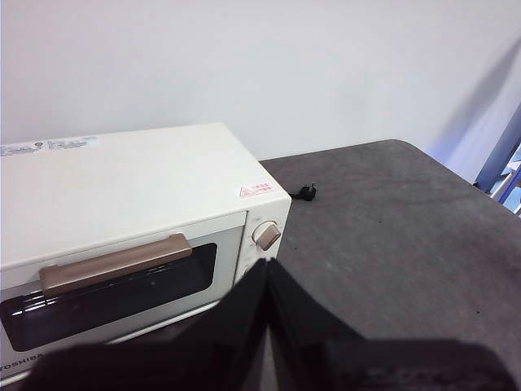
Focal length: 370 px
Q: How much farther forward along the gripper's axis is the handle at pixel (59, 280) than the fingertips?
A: 17.5 cm
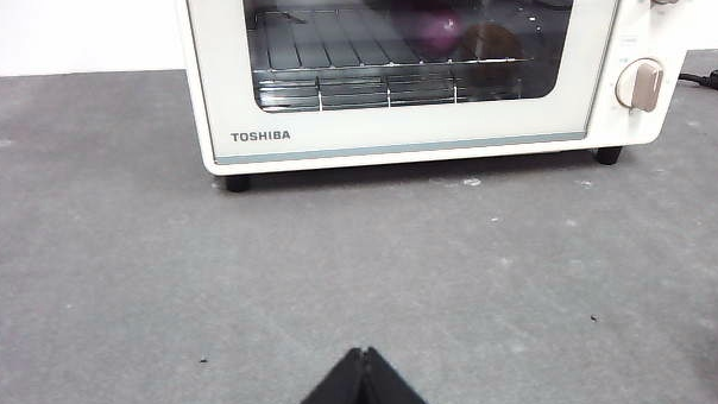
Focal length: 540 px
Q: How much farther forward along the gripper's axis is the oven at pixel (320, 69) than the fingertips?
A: 28.8 cm
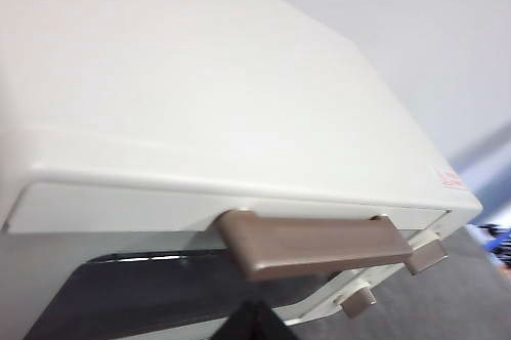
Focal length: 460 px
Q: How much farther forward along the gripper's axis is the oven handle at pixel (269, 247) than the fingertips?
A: 5.8 cm
